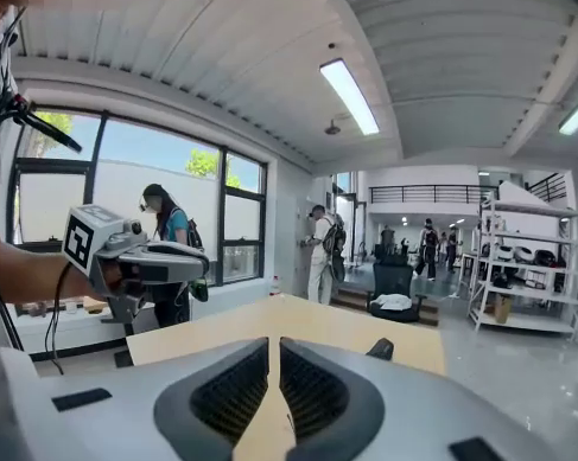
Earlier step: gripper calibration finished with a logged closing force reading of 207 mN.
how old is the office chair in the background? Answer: Can't tell from the photo.
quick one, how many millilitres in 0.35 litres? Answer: 350 mL
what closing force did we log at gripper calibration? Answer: The logged closing force was 207 mN.
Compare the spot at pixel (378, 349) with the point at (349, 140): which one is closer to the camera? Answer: the spot at pixel (378, 349)
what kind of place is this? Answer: It's a bright indoor workspace with white walls, big windows and shelving.
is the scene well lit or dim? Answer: Well lit, daylight plus ceiling lights.
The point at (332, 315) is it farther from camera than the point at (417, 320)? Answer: no
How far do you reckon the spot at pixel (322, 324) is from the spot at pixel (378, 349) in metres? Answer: approx. 0.35 m
